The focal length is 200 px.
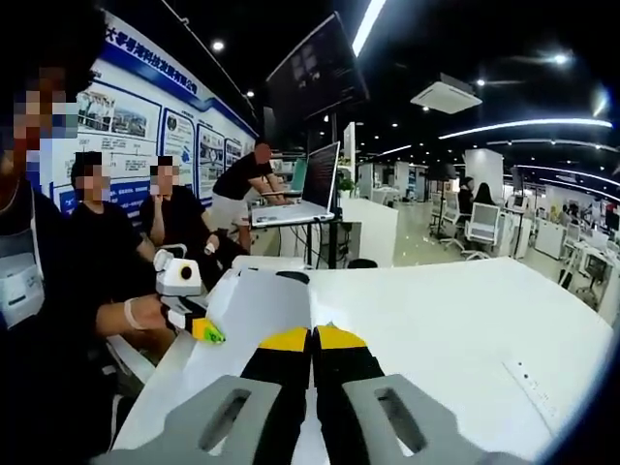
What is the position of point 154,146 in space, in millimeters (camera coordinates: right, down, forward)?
(-1468, -830, 1352)

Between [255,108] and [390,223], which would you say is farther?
[255,108]

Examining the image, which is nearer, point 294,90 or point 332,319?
point 332,319

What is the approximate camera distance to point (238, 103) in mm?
3172

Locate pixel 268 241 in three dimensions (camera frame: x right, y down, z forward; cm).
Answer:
(-70.3, 10.7, 333.2)

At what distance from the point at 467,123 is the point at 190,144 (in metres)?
5.208

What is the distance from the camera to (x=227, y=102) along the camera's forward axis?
2.789 m

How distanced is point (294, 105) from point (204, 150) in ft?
7.503

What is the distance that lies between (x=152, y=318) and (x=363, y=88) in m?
0.739

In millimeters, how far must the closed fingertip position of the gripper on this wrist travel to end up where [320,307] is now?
301

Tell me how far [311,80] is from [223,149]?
3005 mm

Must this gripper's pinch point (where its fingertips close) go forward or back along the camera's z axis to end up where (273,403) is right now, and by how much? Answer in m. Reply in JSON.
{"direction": "back", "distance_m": 0.080}

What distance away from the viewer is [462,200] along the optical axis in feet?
8.357

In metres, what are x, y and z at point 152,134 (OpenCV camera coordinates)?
(-1.473, -0.940, 1.283)

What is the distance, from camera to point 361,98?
1.563ft

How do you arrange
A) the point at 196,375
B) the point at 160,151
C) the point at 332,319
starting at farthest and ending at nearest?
the point at 160,151 > the point at 332,319 > the point at 196,375

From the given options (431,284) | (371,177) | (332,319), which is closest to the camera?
(332,319)

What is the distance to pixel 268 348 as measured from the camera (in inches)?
3.40

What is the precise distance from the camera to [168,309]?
0.776 feet

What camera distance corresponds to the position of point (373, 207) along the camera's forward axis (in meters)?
2.251

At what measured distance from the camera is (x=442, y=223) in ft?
11.957

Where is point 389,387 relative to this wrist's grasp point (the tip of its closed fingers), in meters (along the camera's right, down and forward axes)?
(0.016, -0.003, -0.076)

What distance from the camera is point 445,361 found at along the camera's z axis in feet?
0.749

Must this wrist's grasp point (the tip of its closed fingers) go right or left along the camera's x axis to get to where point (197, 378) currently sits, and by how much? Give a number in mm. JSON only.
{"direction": "left", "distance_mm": 161}

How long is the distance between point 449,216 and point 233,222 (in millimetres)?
3343

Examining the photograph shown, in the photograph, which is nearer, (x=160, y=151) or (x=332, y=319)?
(x=332, y=319)

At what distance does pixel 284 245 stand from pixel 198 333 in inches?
70.48
